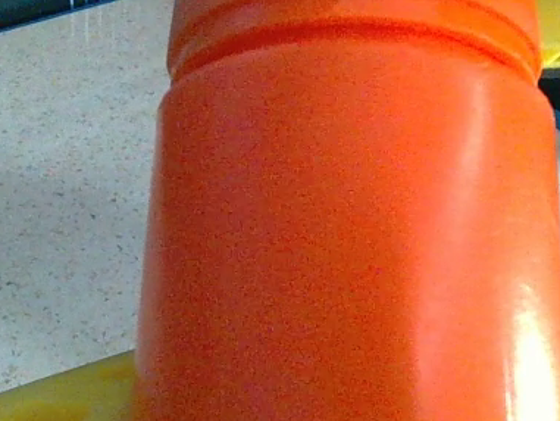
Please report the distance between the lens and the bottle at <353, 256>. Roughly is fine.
5 cm
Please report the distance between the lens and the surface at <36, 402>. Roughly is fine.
7 cm
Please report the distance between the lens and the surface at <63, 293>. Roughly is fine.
37 cm
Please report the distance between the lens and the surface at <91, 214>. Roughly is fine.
42 cm
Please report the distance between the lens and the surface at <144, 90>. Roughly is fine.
53 cm
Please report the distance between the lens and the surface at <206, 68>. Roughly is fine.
6 cm
